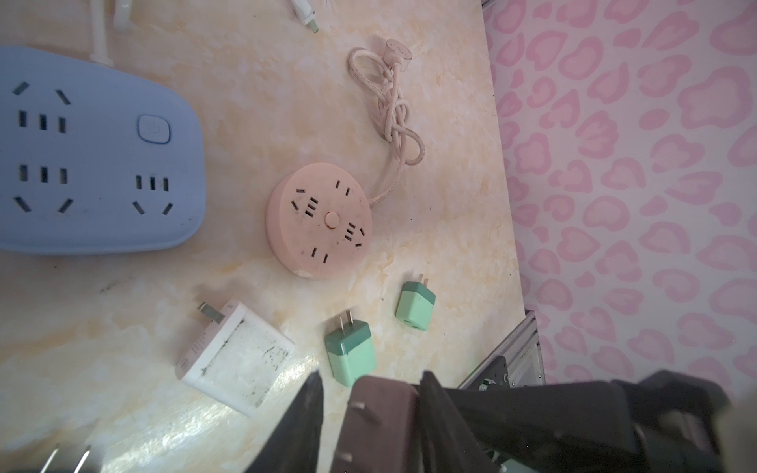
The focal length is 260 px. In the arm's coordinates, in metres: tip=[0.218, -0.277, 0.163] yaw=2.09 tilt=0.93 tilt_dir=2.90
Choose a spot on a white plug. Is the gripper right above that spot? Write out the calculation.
White plug: at (235, 359)
Spot straight below the gripper: (370, 385)
Gap right in the picture ≈ -0.007 m
Gap up in the picture ≈ -0.014 m, ignoring height (the point only appears above the landing spot because of the viewpoint)
Picture right, in the arm's axes = (cos(yaw), sin(yaw)) = (cos(2.09), sin(2.09)) = (-0.496, 0.868)
Picture up, in the arm's axes = (-sin(yaw), cos(yaw)) = (-0.868, -0.496)
Move = gap right × picture right + gap up × picture up = -0.007 × (-0.496, 0.868) + (-0.014) × (-0.868, -0.496) = (0.016, 0.001) m
Target = tip + move = (0.218, -0.277) + (0.016, 0.001) = (0.234, -0.276) m
Distance to move = √(0.016² + 0.001²) = 0.016 m
Lined up (within 0.02 m)? 0.016 < 0.02, so yes
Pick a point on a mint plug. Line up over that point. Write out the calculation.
Mint plug: at (351, 353)
Spot straight below the gripper: (370, 385)
Gap right in the picture ≈ 0.096 m, ignoring height (the point only appears left of the landing spot because of the viewpoint)
Gap up in the picture ≈ -0.028 m, ignoring height (the point only appears above the landing spot because of the viewpoint)
Picture right, in the arm's axes = (cos(yaw), sin(yaw)) = (cos(2.09), sin(2.09)) = (-0.496, 0.868)
Picture up, in the arm's axes = (-sin(yaw), cos(yaw)) = (-0.868, -0.496)
Move = gap right × picture right + gap up × picture up = 0.096 × (-0.496, 0.868) + (-0.028) × (-0.868, -0.496) = (-0.023, 0.097) m
Target = tip + move = (0.218, -0.277) + (-0.023, 0.097) = (0.195, -0.180) m
Distance to move = √((-0.023)² + 0.097²) = 0.100 m
Already lined up (within 0.02 m)? 0.100 ≥ 0.02, so no
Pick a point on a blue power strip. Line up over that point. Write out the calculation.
Blue power strip: at (93, 156)
Spot straight below the gripper: (370, 385)
Gap right in the picture ≈ -0.086 m
Gap up in the picture ≈ 0.097 m
Picture right, in the arm's axes = (cos(yaw), sin(yaw)) = (cos(2.09), sin(2.09)) = (-0.496, 0.868)
Picture up, in the arm's axes = (-sin(yaw), cos(yaw)) = (-0.868, -0.496)
Move = gap right × picture right + gap up × picture up = -0.086 × (-0.496, 0.868) + 0.097 × (-0.868, -0.496) = (-0.042, -0.123) m
Target = tip + move = (0.218, -0.277) + (-0.042, -0.123) = (0.176, -0.400) m
Distance to move = √((-0.042)² + (-0.123)²) = 0.130 m
Already lined up (within 0.02 m)? 0.130 ≥ 0.02, so no
